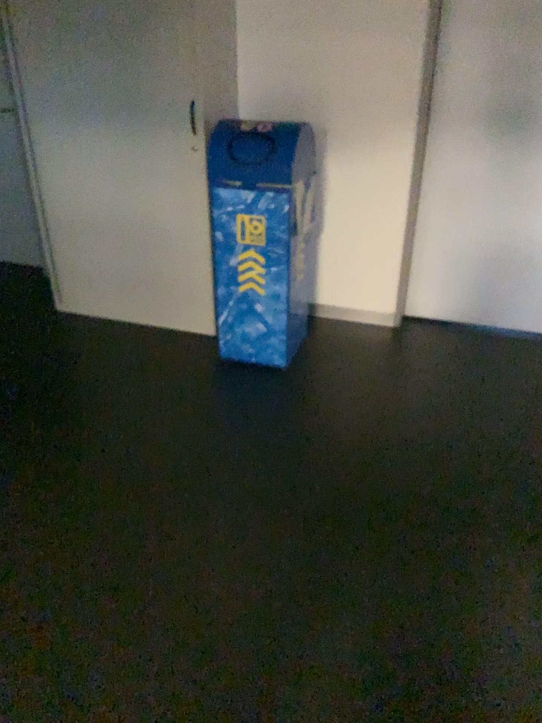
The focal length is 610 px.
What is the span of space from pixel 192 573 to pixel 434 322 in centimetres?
212

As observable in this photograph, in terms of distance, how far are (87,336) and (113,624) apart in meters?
1.85

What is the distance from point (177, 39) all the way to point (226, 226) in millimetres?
801

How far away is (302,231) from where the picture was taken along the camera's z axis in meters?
3.00

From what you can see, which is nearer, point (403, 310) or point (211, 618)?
point (211, 618)

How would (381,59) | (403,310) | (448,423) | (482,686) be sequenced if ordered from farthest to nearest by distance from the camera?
1. (403,310)
2. (381,59)
3. (448,423)
4. (482,686)

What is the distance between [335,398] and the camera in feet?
8.89

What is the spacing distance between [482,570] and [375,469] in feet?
1.79

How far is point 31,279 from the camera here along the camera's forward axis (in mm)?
3990

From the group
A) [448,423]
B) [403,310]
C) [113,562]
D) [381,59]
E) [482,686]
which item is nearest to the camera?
[482,686]

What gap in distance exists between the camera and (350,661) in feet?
5.22

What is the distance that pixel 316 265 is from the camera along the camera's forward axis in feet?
11.0

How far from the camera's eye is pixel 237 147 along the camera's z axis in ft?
8.30

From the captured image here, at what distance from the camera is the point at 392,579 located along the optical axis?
1827mm

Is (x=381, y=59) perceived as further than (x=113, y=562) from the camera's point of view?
Yes

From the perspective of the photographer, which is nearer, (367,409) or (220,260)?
(367,409)

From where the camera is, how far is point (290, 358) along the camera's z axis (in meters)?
2.98

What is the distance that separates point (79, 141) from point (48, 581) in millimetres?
2098

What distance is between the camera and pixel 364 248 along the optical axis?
322cm

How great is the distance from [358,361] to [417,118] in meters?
1.18

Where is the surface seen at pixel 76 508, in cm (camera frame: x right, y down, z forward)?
(-66, 53, 208)

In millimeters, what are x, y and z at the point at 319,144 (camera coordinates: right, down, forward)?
(245, -1045, 3033)

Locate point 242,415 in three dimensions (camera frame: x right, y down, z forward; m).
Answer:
(-0.12, 0.26, 2.60)
